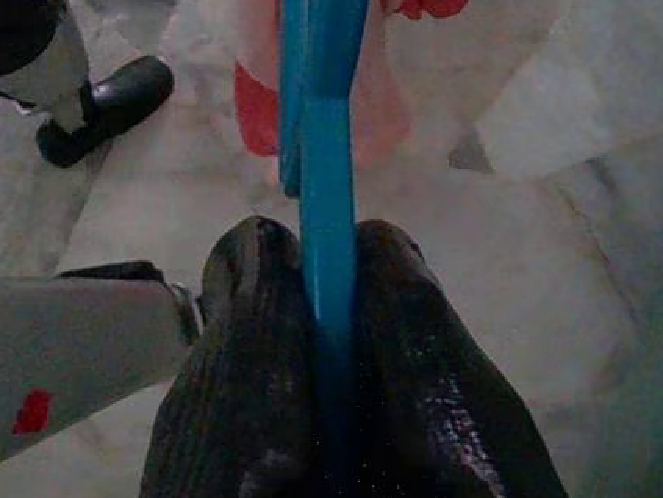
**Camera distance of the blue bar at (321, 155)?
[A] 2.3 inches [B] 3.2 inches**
[B] 3.2 inches

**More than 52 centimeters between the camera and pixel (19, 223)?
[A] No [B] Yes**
[B] Yes

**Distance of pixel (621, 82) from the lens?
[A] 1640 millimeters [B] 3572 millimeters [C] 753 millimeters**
[C] 753 millimeters

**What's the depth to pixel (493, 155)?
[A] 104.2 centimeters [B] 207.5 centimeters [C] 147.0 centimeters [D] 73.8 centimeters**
[D] 73.8 centimeters

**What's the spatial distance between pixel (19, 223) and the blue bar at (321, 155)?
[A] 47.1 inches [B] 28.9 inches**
[B] 28.9 inches

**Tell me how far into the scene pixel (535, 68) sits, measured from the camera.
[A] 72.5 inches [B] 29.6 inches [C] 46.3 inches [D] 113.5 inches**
[B] 29.6 inches

